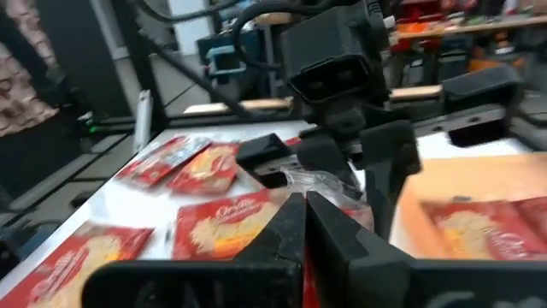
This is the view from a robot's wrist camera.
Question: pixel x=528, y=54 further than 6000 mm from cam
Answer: No.

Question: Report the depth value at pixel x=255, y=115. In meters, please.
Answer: That's 0.649 m.

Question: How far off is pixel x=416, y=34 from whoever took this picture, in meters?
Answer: Somewhere near 2.517 m.

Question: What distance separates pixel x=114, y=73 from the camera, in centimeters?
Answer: Roughly 304.4 cm.

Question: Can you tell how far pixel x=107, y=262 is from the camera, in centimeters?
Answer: Approximately 31.7 cm.

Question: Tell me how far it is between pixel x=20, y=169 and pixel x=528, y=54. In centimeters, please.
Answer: I'd say 436.3 cm.

